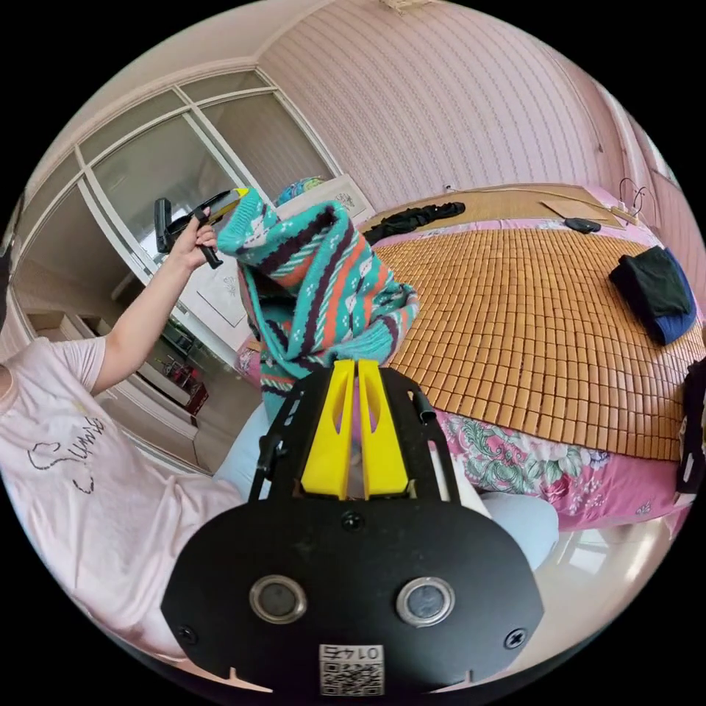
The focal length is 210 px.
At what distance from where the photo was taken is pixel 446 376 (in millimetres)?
456

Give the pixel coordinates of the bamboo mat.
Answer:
(545,309)

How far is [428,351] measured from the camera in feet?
1.724

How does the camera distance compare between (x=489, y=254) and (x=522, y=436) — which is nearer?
(x=522, y=436)

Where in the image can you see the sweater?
(323, 279)

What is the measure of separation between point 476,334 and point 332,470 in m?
0.531

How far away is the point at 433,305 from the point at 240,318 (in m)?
1.300

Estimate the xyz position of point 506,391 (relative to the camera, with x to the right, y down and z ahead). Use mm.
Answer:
(315, 63, 357)

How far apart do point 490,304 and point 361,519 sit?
63.9 cm

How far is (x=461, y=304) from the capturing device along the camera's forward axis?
56.3 cm

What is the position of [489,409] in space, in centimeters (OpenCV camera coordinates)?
(27.3, 9.7, 35.9)

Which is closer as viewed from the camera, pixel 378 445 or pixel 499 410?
pixel 378 445

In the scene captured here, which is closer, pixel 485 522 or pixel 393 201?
pixel 485 522

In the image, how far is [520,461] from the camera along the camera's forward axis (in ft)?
0.911

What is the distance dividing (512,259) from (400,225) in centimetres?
87.1

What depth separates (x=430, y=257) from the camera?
82.6 centimetres

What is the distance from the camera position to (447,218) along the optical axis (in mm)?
1030

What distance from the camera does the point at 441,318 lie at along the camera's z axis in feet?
1.875

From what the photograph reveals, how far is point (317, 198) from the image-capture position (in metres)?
1.526
